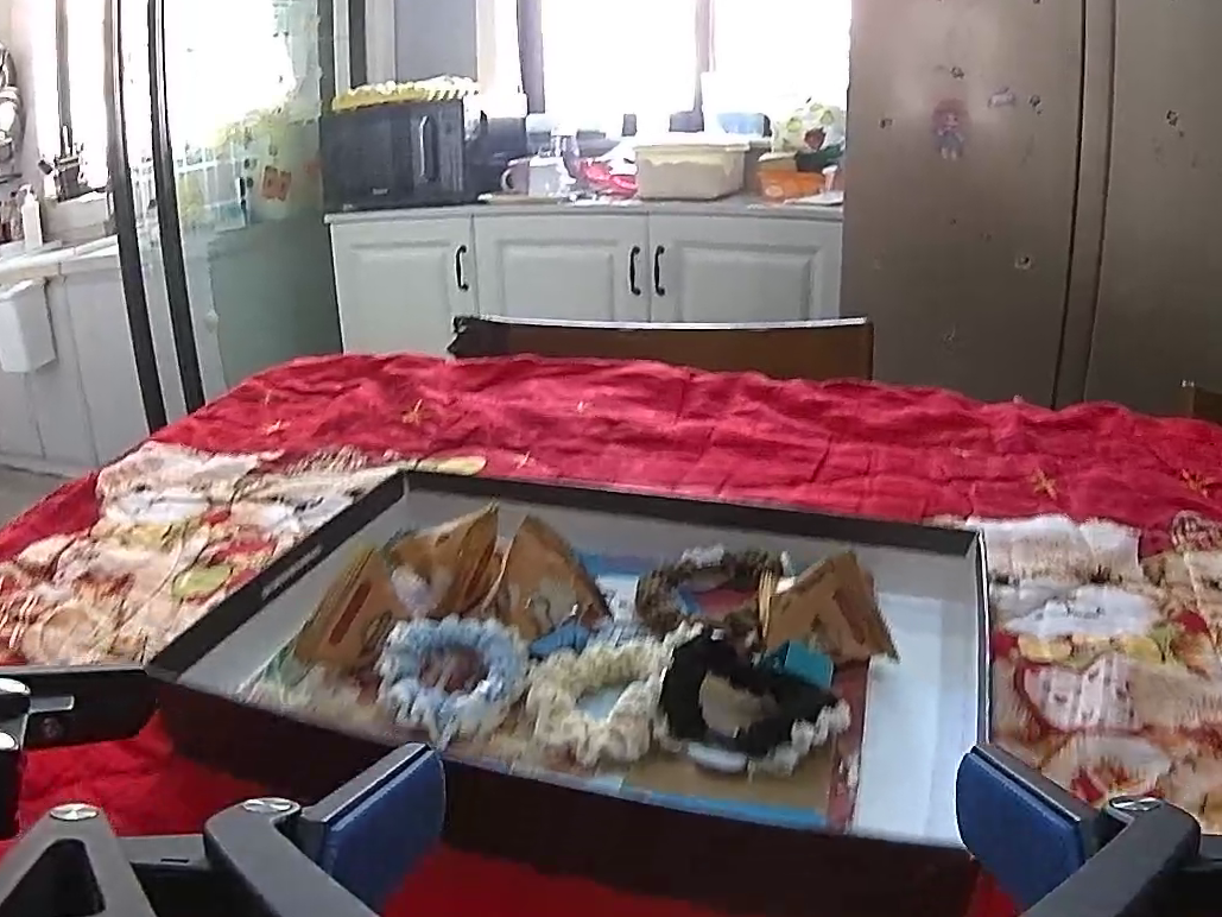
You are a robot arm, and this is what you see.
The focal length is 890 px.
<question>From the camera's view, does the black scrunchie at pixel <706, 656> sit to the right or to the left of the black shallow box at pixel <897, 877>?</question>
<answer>left</answer>
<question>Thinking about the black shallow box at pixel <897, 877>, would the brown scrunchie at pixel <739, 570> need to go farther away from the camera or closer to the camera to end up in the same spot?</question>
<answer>closer</answer>
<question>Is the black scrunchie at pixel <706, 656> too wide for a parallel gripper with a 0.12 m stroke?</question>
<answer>no</answer>
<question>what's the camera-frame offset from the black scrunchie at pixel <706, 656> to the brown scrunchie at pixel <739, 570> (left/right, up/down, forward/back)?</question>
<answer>right by 0.016 m; up by 0.028 m; forward by 0.096 m</answer>
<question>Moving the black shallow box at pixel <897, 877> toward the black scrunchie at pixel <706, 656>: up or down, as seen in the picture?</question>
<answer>up</answer>
